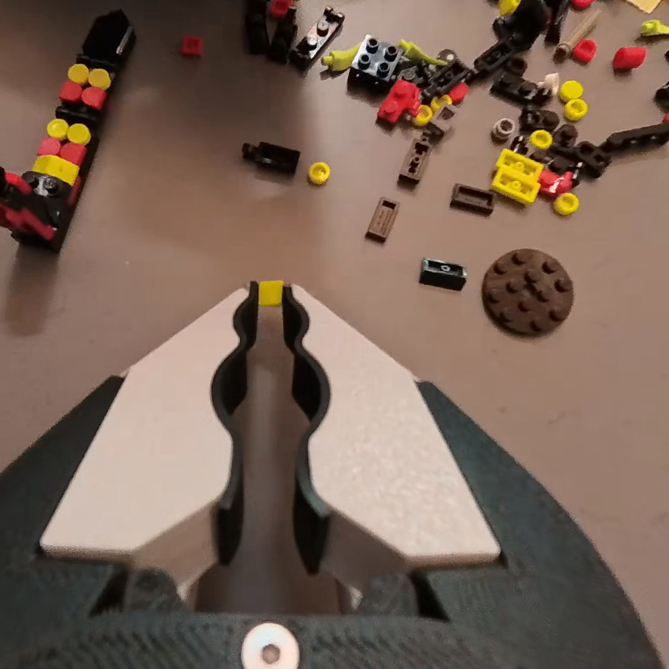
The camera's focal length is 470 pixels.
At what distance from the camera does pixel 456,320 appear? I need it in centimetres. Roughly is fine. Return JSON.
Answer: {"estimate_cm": 18}
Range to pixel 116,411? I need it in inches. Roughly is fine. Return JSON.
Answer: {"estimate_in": 3}
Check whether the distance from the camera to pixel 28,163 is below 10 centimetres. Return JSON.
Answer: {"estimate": false}
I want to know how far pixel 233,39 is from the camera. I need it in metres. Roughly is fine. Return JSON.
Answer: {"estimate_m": 0.19}
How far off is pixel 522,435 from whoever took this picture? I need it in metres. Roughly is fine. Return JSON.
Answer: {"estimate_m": 0.17}
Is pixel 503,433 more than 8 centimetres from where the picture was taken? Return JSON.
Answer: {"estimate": true}
